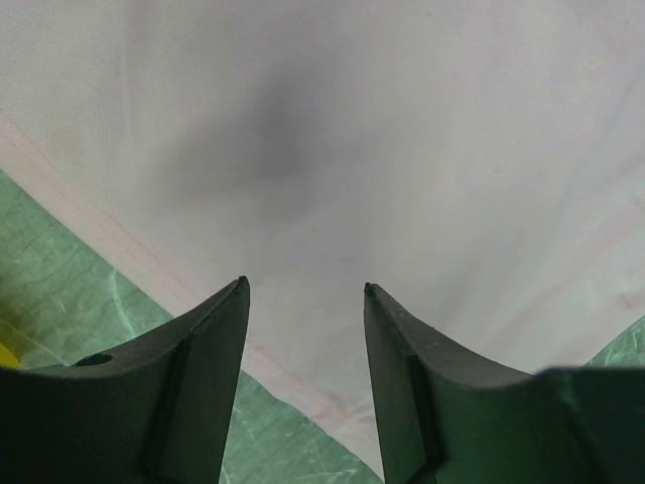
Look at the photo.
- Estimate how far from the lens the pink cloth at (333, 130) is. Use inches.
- 7.9 in
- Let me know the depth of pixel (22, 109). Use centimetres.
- 16.6 cm
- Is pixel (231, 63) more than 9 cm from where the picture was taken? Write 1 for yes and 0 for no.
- 1
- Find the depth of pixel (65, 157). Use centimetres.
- 17.6 cm
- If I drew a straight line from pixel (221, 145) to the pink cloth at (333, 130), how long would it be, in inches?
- 2.2 in
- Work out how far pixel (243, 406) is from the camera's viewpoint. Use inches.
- 9.9 in
